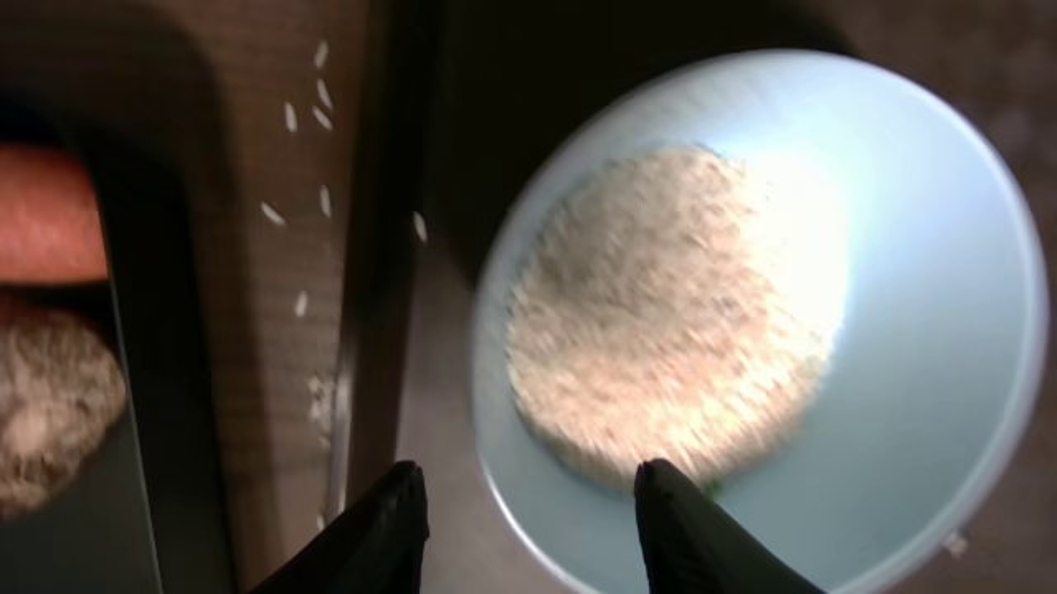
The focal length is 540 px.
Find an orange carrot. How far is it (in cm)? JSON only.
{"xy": [42, 216], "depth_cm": 10.2}
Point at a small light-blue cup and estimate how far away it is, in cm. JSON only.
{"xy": [925, 332], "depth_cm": 12.4}
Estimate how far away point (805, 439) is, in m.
0.144
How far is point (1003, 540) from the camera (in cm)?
18.4
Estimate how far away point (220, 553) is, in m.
0.145
